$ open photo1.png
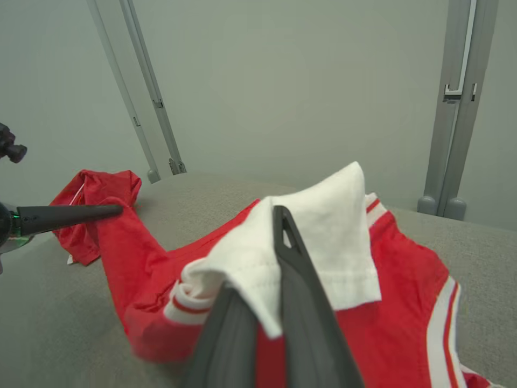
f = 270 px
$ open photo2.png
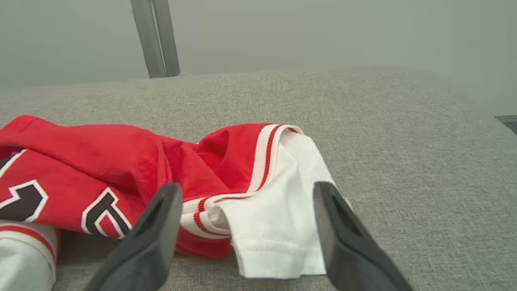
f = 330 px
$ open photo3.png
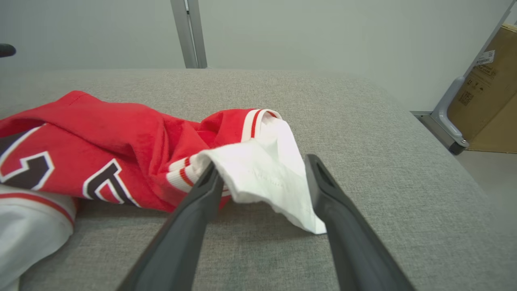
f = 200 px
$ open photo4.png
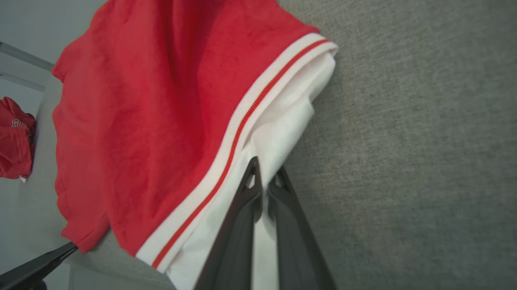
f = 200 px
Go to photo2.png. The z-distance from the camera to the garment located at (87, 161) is nineteen centimetres.
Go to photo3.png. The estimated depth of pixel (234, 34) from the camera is fifty-six centimetres.
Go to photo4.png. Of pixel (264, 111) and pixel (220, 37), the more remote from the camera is pixel (220, 37).
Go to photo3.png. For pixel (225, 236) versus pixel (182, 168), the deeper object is pixel (225, 236).
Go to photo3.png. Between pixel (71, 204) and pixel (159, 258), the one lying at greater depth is pixel (71, 204).
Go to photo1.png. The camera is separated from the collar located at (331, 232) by thirteen centimetres.
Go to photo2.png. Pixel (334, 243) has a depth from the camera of nine centimetres.
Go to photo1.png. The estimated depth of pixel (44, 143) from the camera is seventy centimetres.
